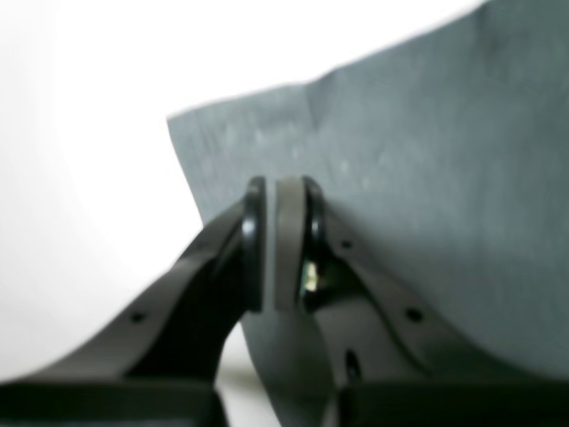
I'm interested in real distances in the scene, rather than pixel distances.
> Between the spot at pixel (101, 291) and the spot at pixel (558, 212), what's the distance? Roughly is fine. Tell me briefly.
Somewhere around 24 centimeters.
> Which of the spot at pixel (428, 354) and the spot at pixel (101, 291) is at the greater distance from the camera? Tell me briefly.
I'd go with the spot at pixel (101, 291).
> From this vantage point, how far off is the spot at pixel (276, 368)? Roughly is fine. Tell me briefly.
Looks like 18 centimeters.
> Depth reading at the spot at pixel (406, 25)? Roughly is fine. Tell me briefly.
About 12 centimeters from the camera.
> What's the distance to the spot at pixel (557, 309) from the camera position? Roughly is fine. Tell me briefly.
It's 13 centimeters away.
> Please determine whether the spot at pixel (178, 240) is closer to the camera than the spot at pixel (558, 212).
no
